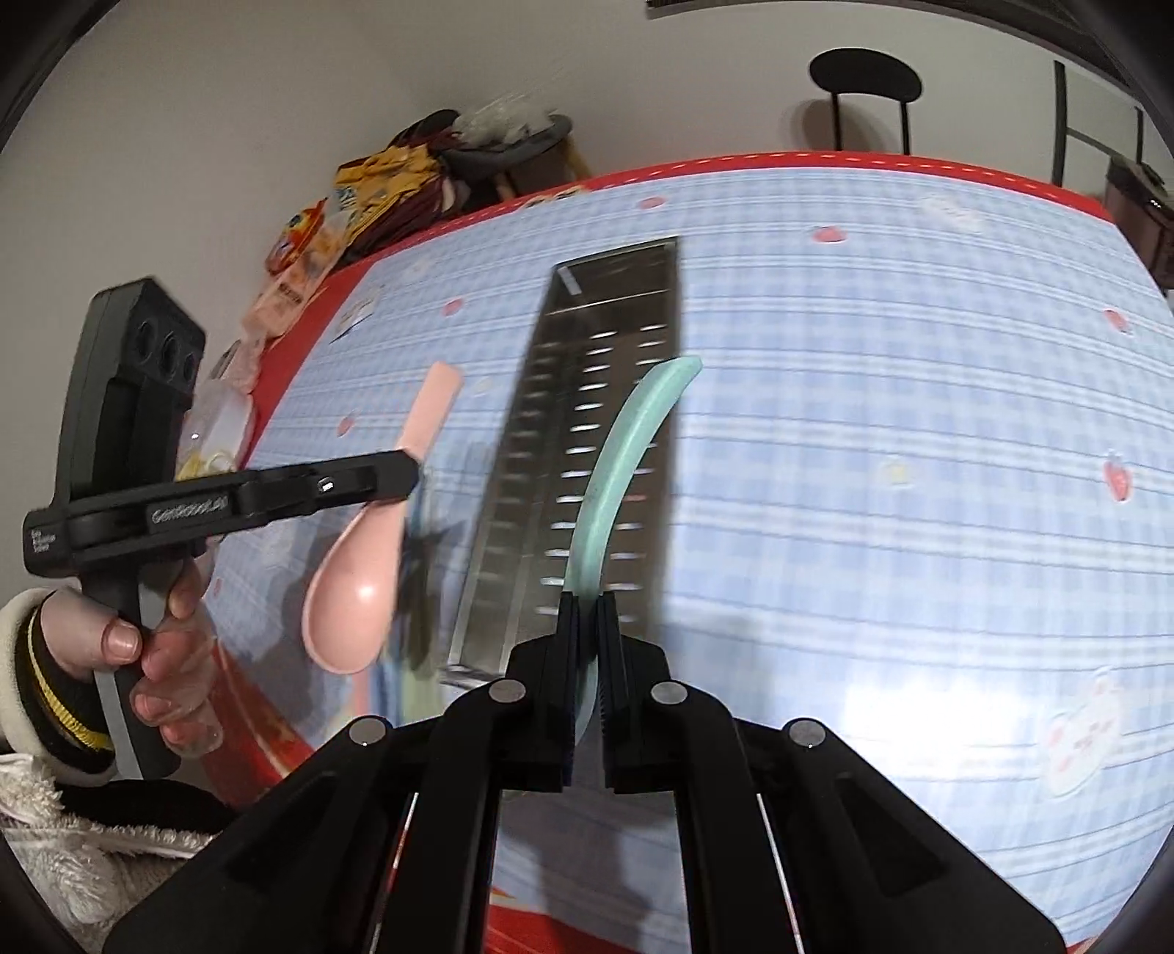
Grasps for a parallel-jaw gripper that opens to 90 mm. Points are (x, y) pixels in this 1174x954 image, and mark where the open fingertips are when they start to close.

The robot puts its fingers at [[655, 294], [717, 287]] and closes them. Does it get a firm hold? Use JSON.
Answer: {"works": true}

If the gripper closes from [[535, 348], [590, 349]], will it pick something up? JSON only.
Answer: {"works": true}

